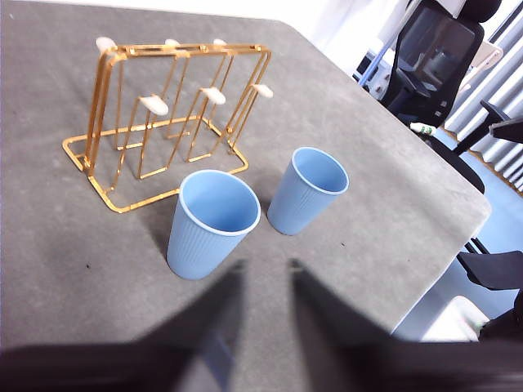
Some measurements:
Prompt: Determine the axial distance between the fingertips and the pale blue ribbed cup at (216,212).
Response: 0.271 m.

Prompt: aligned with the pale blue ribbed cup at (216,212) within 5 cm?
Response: No.

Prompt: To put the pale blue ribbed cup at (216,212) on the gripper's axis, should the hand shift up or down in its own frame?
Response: Down.

